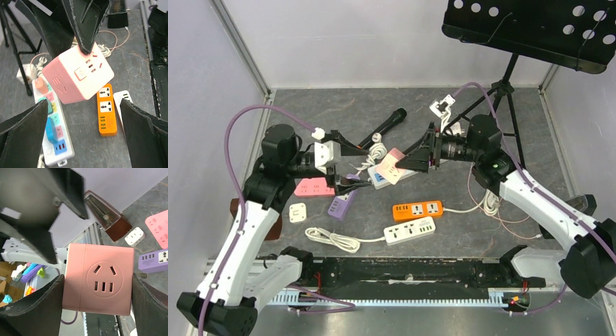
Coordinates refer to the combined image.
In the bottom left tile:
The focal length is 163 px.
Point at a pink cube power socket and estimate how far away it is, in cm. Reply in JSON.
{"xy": [98, 279], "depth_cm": 13.4}
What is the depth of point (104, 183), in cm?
67.6
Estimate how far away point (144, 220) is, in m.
0.58
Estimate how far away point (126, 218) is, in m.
0.66
